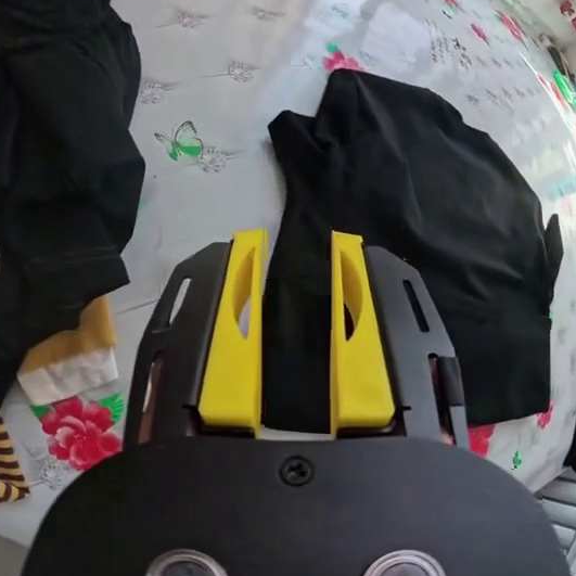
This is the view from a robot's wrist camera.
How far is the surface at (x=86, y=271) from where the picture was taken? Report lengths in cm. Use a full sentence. Along the camera's viewing axis, the surface at (x=86, y=271) is 17.6 centimetres out.
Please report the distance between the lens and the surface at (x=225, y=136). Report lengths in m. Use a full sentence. Seen from the camera, the surface at (x=225, y=136) lies at a depth of 0.280 metres.
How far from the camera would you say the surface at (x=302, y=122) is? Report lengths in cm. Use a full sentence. Relative to the camera, the surface at (x=302, y=122) sits at a depth of 29.9 centimetres.
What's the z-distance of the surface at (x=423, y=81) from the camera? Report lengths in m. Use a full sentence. Seen from the camera, the surface at (x=423, y=81) lies at a depth of 0.406 metres.
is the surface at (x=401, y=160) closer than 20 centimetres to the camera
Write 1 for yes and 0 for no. 0
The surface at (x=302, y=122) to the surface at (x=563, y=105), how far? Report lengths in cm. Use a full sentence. The distance separating the surface at (x=302, y=122) and the surface at (x=563, y=105) is roughly 125.3 centimetres.
